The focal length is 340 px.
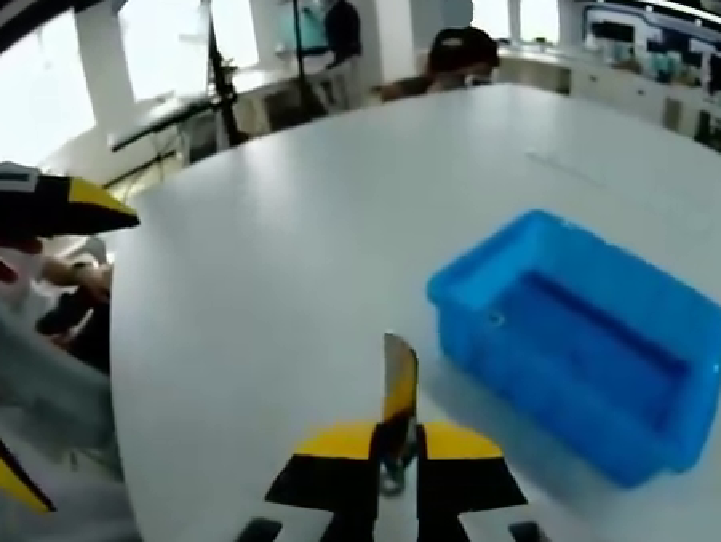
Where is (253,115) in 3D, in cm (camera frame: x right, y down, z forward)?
(-93.9, -129.0, 255.1)

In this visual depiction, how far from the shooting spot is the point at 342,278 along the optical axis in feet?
0.905

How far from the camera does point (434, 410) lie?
177 mm

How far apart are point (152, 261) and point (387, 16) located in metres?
4.029

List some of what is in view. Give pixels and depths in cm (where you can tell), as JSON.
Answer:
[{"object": "tweezers", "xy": [397, 398]}, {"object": "container", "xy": [585, 344], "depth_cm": 18.4}]

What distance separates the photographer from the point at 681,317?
0.463ft

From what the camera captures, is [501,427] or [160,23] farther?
[160,23]

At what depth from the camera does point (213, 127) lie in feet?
6.216

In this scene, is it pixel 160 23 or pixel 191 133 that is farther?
pixel 160 23

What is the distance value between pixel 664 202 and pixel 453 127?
38.9 cm

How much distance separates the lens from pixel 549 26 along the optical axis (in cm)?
386.9

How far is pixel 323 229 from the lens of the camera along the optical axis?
33.9cm

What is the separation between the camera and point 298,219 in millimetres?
361

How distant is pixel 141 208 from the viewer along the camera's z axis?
0.482 m

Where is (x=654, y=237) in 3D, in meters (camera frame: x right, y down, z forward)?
(0.306, -0.032, 0.254)

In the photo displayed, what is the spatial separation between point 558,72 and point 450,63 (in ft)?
5.111

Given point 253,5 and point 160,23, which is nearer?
point 160,23

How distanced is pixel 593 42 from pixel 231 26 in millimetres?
4911
